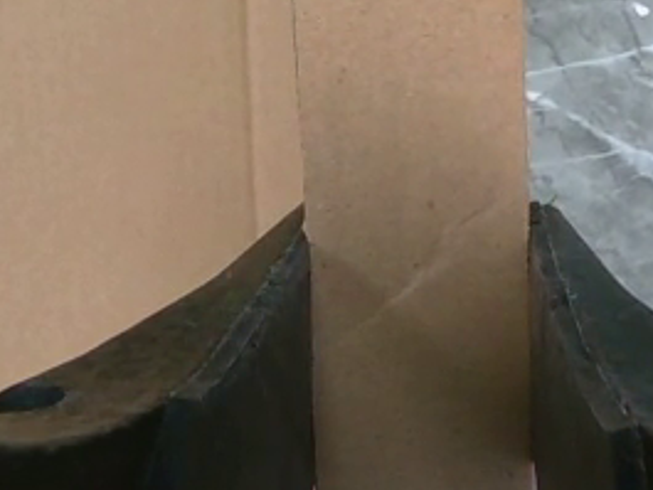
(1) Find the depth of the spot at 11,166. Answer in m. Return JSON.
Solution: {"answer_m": 0.25}
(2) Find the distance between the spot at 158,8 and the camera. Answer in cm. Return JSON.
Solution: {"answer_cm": 24}
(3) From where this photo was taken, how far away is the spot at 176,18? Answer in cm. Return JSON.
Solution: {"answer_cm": 24}
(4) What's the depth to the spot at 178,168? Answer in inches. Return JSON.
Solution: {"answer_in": 10}
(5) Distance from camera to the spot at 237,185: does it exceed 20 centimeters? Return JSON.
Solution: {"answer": true}
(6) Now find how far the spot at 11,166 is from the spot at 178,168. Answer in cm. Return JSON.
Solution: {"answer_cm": 4}
